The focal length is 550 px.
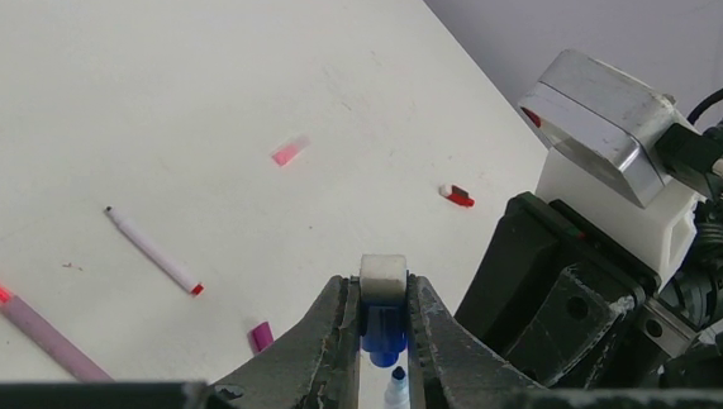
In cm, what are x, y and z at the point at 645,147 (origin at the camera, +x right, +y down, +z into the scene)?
(7.9, -1.6, 14.8)

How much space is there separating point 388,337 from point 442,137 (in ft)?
1.762

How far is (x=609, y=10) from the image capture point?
71.1 centimetres

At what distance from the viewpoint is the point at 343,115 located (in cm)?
57.7

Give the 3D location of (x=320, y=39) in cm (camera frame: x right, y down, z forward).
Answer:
(-4.4, -18.3, 62.2)

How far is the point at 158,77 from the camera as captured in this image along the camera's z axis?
0.475 meters

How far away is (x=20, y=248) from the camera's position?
1.153 feet

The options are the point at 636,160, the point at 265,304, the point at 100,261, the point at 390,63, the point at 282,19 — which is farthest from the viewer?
the point at 390,63

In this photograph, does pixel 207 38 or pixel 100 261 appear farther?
pixel 207 38

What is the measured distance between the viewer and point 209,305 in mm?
398

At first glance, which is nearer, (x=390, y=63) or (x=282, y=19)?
(x=282, y=19)

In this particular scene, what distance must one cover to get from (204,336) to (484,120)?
0.481m

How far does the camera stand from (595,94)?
158 millimetres

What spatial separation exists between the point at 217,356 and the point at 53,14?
0.986 ft

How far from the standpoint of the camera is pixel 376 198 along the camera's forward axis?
1.783 feet

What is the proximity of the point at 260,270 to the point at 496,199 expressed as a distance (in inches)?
13.06

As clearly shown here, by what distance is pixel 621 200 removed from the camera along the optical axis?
0.176 m

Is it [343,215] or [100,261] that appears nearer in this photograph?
[100,261]

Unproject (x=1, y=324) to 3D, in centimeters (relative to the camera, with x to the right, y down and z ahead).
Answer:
(-20.8, 7.0, 32.5)

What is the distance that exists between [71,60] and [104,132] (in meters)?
0.068

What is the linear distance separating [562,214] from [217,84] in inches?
15.14

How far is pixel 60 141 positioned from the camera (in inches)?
15.74

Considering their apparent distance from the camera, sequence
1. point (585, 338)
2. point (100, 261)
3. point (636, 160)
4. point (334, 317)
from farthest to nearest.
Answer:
1. point (100, 261)
2. point (585, 338)
3. point (636, 160)
4. point (334, 317)
